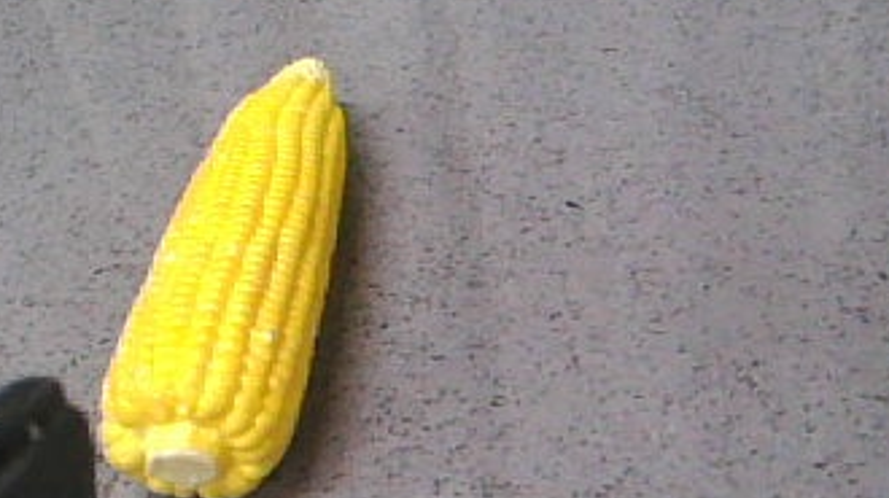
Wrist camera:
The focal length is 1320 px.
Going 400 millimetres along the direction the fingers point: short of the corn still? Write 1 for yes and 0 for no.
0

how far left-right is the corn relative to the hand
left: 74 millimetres

